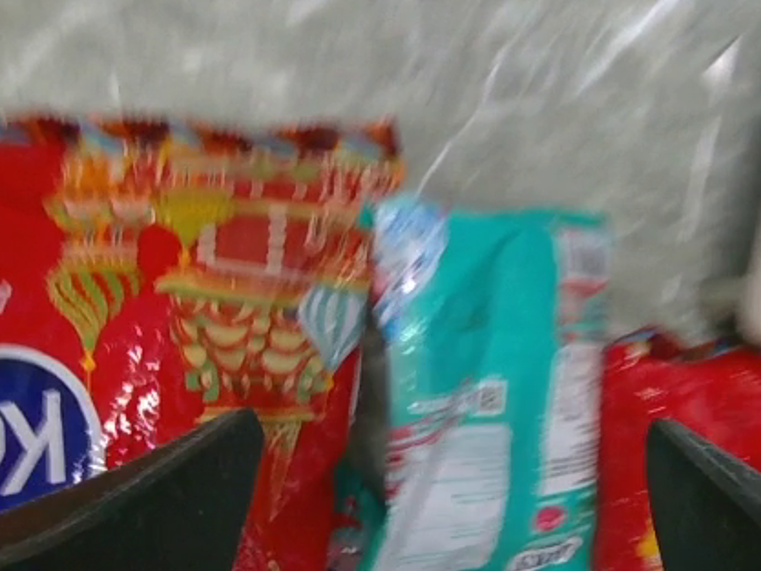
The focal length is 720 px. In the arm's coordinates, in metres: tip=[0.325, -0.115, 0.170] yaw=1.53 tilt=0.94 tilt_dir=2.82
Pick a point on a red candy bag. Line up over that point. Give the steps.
Red candy bag: at (112, 285)
Where the gripper would land: (361, 400)
Error right in the picture: about -0.072 m
Error up in the picture: about 0.033 m
Picture right, in the arm's axes = (cos(yaw), sin(yaw)) = (cos(1.53), sin(1.53)) = (0.041, 0.999)
Picture up, in the arm's axes = (-sin(yaw), cos(yaw)) = (-0.999, 0.041)
Move = error right * picture right + error up * picture up = -0.072 * (0.041, 0.999) + 0.033 * (-0.999, 0.041) = (-0.036, -0.071) m
Goal = tip + move = (0.325, -0.115) + (-0.036, -0.071) = (0.289, -0.186) m
Length of the move = sqrt((-0.036)^2 + (-0.071)^2) = 0.080 m
Lined up already (within 0.02 m)? 0.080 >= 0.02, so no
